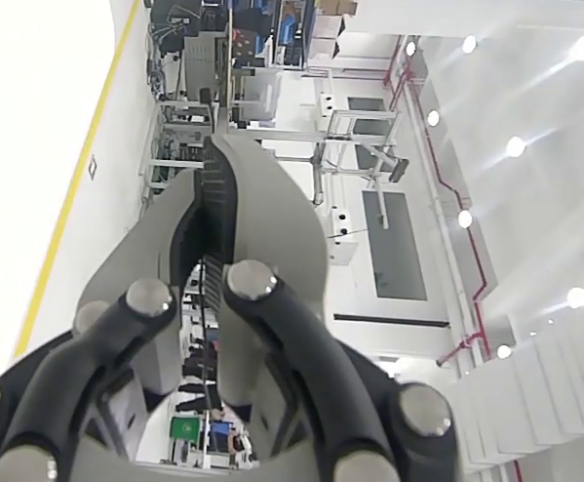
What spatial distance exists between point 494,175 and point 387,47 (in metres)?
2.628

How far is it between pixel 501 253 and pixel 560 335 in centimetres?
140.1

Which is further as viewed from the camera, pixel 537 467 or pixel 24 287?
pixel 537 467

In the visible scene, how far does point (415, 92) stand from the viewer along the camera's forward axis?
7.653m

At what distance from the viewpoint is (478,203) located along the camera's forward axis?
21.349 ft

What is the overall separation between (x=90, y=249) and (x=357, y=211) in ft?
17.032

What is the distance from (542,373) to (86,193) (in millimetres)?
4581

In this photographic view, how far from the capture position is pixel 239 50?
4254mm

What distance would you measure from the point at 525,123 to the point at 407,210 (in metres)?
2.285

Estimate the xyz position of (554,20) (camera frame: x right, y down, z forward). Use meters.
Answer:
(2.616, -2.190, 4.888)

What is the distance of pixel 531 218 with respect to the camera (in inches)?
224.45

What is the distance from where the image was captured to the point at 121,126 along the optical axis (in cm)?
326.0

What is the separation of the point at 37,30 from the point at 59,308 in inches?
87.46

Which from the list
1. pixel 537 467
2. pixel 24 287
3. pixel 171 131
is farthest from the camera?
pixel 537 467

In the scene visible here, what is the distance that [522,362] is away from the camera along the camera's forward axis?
214.19 inches

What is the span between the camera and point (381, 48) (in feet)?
24.189

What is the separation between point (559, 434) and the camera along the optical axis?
16.109 ft

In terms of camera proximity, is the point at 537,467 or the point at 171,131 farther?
the point at 537,467

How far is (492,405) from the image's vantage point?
5.863 meters

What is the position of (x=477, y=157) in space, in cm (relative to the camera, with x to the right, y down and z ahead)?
(239.8, -110.1, 652.6)

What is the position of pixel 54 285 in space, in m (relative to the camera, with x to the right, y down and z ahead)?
(-1.178, 0.246, 2.264)

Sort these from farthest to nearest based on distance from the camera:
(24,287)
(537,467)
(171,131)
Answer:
(537,467)
(171,131)
(24,287)
